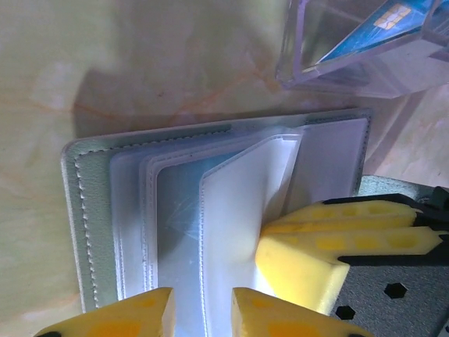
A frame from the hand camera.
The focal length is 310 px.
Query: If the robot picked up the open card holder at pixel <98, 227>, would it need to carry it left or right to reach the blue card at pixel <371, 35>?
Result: Right.
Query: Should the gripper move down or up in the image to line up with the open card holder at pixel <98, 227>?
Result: Up.
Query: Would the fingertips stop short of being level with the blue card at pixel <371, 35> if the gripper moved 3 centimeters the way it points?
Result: Yes.
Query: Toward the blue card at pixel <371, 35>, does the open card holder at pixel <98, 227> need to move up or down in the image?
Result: Up.
